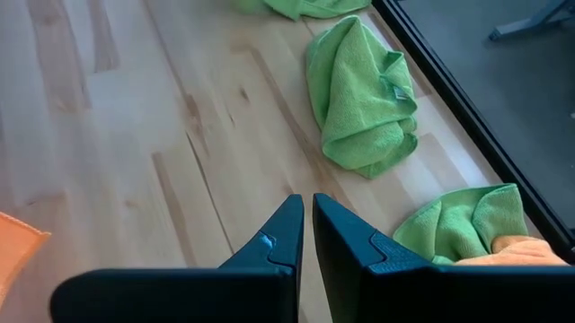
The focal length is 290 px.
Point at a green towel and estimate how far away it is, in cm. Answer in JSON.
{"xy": [364, 107], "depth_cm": 34.1}
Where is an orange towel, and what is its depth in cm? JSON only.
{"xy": [22, 239], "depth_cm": 23.7}
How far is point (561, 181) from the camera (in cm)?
151.6
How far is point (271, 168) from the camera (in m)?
0.340
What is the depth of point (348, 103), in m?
0.333
